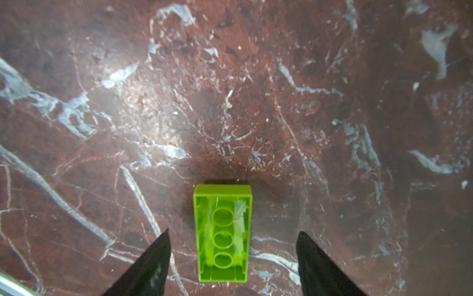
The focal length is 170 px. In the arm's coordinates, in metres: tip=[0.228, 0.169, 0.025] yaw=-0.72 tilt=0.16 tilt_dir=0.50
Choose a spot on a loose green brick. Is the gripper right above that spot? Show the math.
Loose green brick: at (223, 233)
Where the gripper would land: (233, 230)
Error right in the image: about -0.006 m
Error up in the image: about -0.002 m
Image right, in the arm's axes = (cos(yaw), sin(yaw)) = (cos(-0.72), sin(-0.72)) = (0.752, -0.659)
Image up, in the arm's axes = (-sin(yaw), cos(yaw)) = (0.659, 0.752)
Move = error right * image right + error up * image up = -0.006 * (0.752, -0.659) + (-0.002) * (0.659, 0.752) = (-0.006, 0.002) m
New position = tip + move = (0.228, 0.169) + (-0.006, 0.002) = (0.222, 0.171) m
Length of the move = sqrt((-0.006)^2 + 0.002^2) = 0.006 m
Lined up (within 0.02 m)? 0.006 < 0.02, so yes
